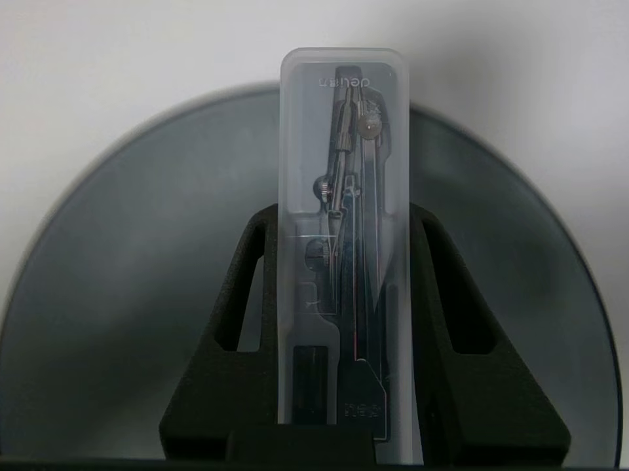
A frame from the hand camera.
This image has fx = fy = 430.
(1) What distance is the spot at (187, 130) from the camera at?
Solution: The depth of the spot at (187, 130) is 6.9 inches.
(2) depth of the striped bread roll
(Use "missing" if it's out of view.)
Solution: missing
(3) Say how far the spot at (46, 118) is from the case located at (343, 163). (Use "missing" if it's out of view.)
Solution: The distance of the spot at (46, 118) from the case located at (343, 163) is about 5.9 inches.
